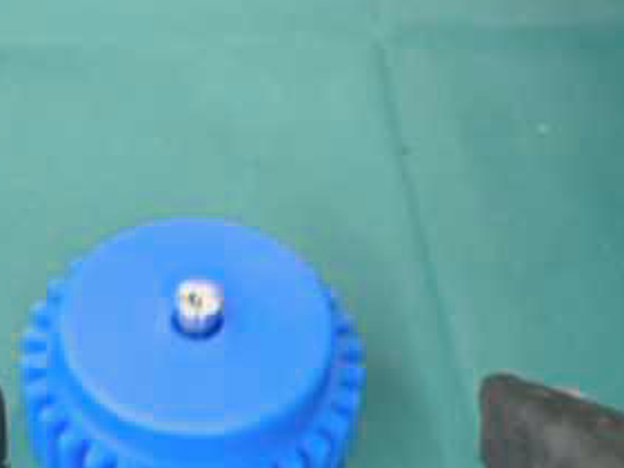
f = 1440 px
The gear located at (192, 384) appears at a camera distance of 14 inches.
The depth of the hub located at (196, 307) is 14 inches.
The z-distance from the camera to the spot at pixel (194, 398) is 14 inches.
The spot at pixel (385, 329) has a depth from the camera of 17 inches.
The photo places the spot at pixel (296, 351) at a depth of 14 inches.
The camera sees the spot at pixel (112, 422) at a depth of 14 inches.
The estimated depth of the spot at pixel (229, 267) from the camera is 15 inches.
Measured from the camera, the farther of the spot at pixel (347, 415) and the spot at pixel (569, 12) is the spot at pixel (569, 12).
